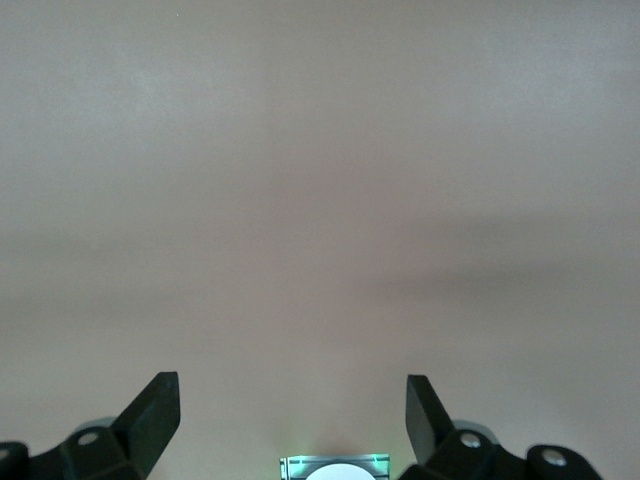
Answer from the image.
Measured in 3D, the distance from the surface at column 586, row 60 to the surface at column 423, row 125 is twenty-three centimetres.
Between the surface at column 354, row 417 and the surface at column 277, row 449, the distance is fifteen centimetres.
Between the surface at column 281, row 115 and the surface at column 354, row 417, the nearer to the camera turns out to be the surface at column 281, row 115.
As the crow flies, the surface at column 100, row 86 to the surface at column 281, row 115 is twenty-five centimetres.
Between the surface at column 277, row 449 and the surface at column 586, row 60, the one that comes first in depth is the surface at column 586, row 60.
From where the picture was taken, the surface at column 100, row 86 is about fifty-two centimetres away.
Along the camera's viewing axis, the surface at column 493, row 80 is fifty-two centimetres out.
